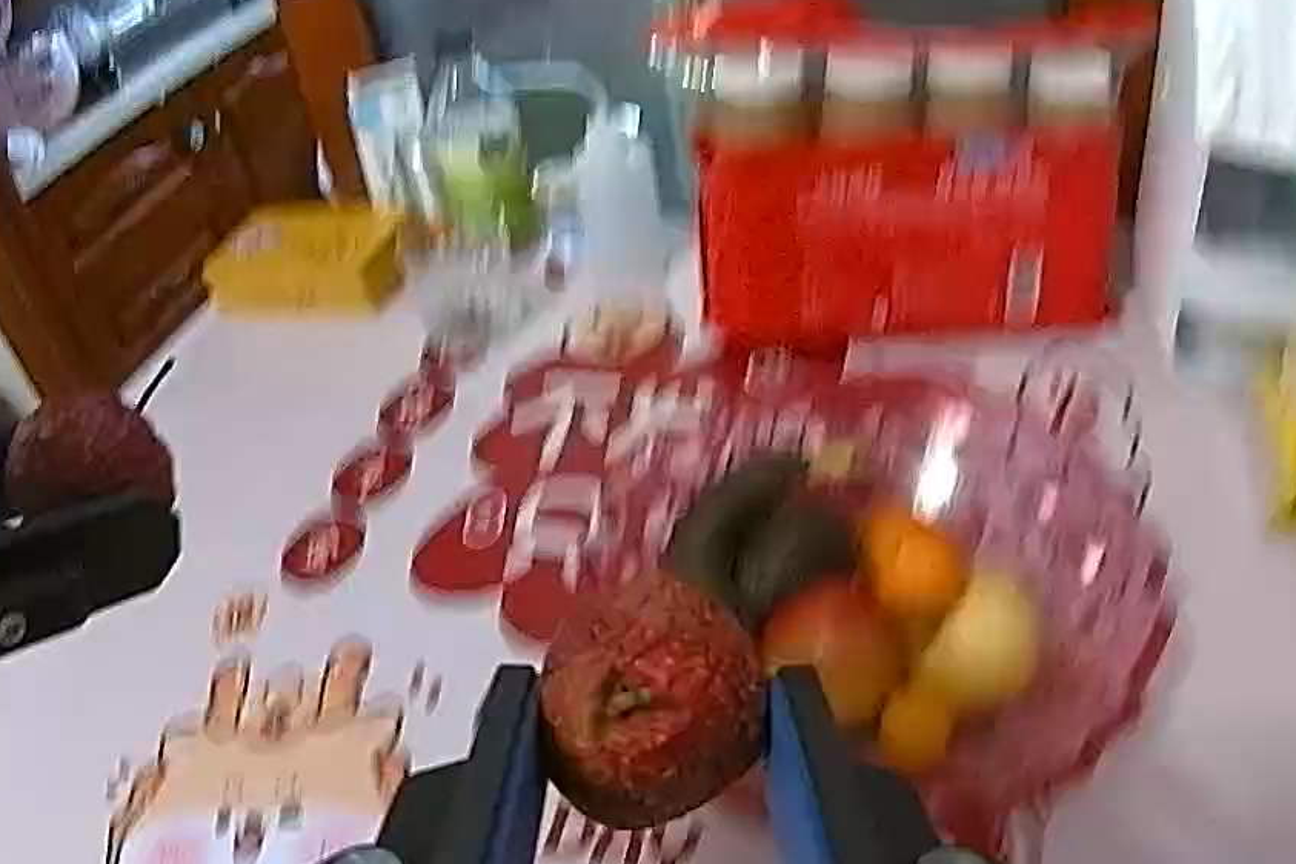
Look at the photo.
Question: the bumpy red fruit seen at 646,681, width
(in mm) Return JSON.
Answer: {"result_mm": 28}

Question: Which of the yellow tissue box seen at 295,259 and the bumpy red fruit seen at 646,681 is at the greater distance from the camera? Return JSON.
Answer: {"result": "yellow tissue box"}

